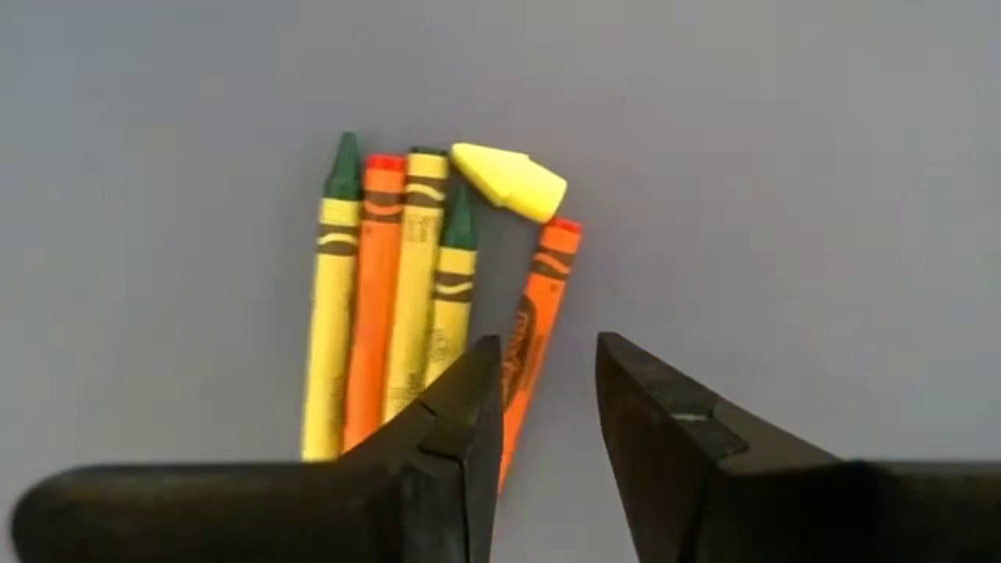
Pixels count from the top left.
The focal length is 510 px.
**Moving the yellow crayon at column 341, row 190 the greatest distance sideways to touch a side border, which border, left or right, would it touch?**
Right.

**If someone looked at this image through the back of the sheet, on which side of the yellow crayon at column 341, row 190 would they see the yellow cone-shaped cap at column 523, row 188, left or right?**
Left.

